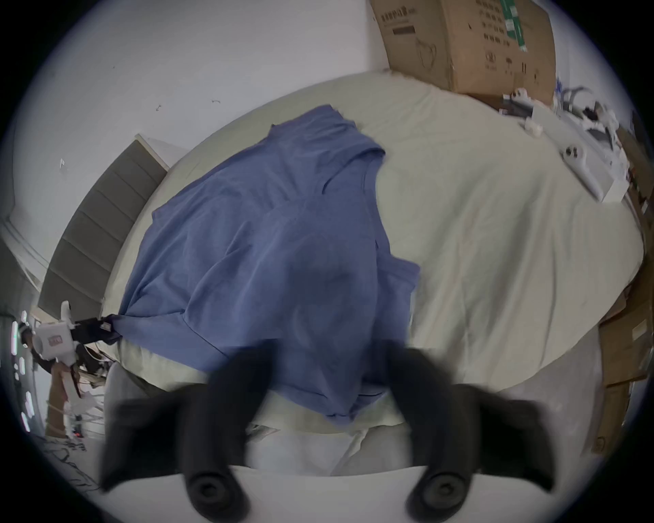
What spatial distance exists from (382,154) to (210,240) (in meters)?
0.27

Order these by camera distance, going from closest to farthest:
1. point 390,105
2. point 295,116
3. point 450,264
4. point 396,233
point 450,264 → point 396,233 → point 390,105 → point 295,116

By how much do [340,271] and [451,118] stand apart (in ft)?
1.23

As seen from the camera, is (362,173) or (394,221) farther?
(362,173)

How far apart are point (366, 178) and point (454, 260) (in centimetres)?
14.1

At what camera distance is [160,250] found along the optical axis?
31.2 cm

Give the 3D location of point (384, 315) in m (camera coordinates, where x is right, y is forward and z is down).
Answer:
(0.045, 0.144, 0.042)

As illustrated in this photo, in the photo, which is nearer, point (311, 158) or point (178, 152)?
point (311, 158)

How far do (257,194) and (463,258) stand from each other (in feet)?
0.90

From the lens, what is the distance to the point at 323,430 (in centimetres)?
11.7

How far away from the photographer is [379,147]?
232 mm

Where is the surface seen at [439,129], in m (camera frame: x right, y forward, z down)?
(0.191, 0.241, -0.224)

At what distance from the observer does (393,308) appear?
0.14 metres

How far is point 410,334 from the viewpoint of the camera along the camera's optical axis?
134 millimetres

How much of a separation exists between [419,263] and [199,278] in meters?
0.26

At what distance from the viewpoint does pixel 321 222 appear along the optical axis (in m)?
0.19

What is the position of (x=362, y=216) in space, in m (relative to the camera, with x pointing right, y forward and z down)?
(0.036, 0.189, -0.045)

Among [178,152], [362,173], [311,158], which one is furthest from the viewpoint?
[178,152]

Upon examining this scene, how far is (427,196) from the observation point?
0.19m

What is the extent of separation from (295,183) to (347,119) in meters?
0.23

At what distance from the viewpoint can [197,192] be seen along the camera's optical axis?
1.142ft

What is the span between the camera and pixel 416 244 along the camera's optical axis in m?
0.17

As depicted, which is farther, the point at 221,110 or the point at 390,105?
the point at 221,110
